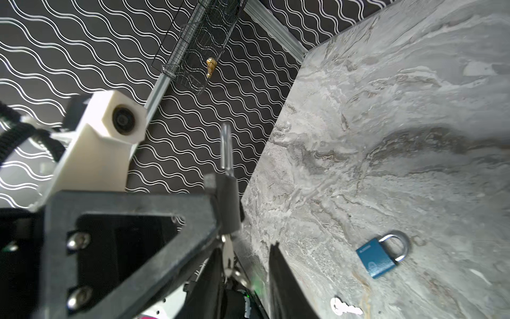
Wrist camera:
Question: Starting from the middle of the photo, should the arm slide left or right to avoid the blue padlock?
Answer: left

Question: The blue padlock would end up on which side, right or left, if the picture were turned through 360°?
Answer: right

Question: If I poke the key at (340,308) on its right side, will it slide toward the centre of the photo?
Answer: yes

